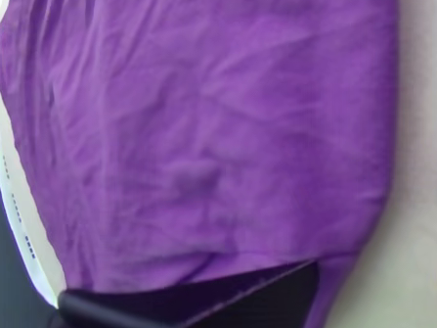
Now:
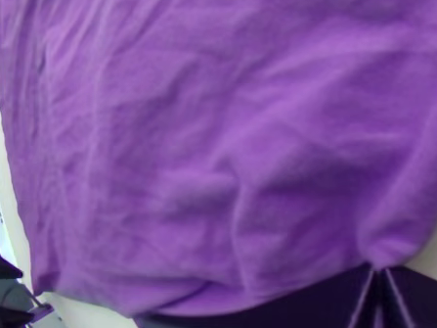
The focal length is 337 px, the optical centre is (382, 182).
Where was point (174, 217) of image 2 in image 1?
[176, 202]
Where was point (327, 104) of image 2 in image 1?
[268, 85]
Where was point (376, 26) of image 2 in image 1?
[296, 18]
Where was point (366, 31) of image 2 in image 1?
[288, 23]
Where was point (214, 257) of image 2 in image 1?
[212, 230]
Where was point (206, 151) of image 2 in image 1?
[192, 141]
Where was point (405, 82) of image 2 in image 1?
[322, 56]
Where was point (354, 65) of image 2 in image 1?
[283, 51]
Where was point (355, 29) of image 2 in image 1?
[281, 24]
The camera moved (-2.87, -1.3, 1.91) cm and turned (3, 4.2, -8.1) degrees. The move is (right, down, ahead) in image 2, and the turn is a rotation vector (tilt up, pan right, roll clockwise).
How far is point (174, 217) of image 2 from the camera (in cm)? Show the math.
Same point in image 1: (176, 202)
Lens distortion: too large to triangulate
Estimated depth ≈ 11.6 cm
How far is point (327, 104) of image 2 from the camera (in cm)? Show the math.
Same point in image 1: (268, 85)
Lens distortion: too large to triangulate
Estimated depth ≈ 9.3 cm
